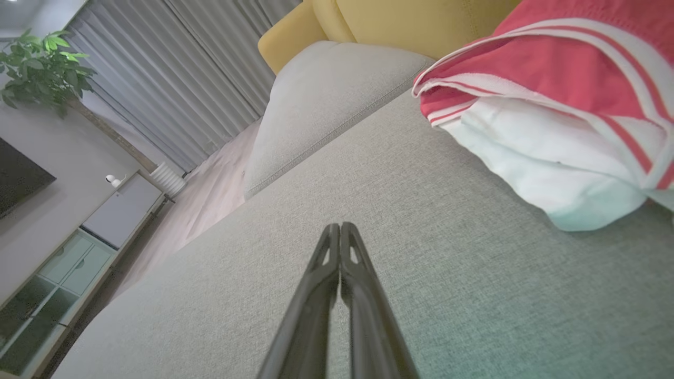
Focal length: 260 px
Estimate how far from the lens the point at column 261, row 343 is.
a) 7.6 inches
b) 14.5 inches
a
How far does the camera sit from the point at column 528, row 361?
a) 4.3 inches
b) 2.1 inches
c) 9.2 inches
a
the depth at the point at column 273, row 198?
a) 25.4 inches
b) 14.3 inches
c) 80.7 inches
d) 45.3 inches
b
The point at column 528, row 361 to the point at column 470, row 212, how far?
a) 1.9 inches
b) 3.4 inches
b
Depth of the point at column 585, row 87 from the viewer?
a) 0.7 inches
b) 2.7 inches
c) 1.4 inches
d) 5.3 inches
d
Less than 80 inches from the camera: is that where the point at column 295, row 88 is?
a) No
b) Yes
b
